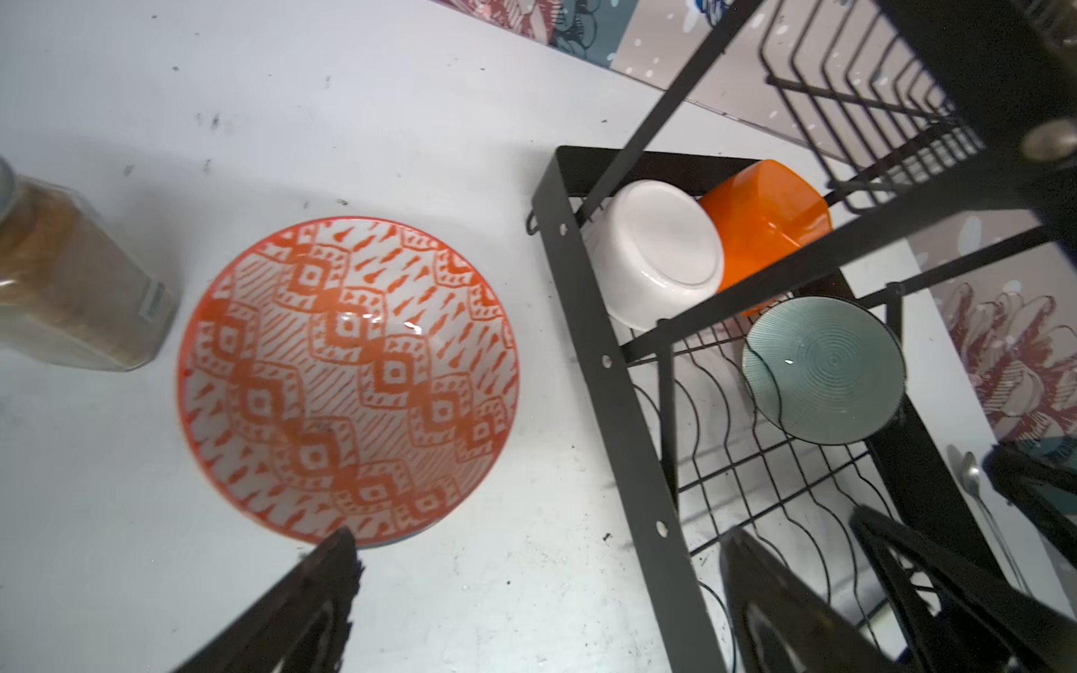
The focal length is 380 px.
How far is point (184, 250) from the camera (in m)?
0.234
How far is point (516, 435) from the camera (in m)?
0.266
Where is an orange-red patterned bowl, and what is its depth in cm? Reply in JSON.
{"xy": [349, 374], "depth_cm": 18.1}
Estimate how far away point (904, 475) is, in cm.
33.6
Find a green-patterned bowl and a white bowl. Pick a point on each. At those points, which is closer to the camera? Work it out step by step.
Green-patterned bowl: at (820, 351), depth ≈ 31.7 cm
White bowl: at (652, 241), depth ≈ 27.1 cm
Comparison: 27.1 < 31.7
Answer: white bowl
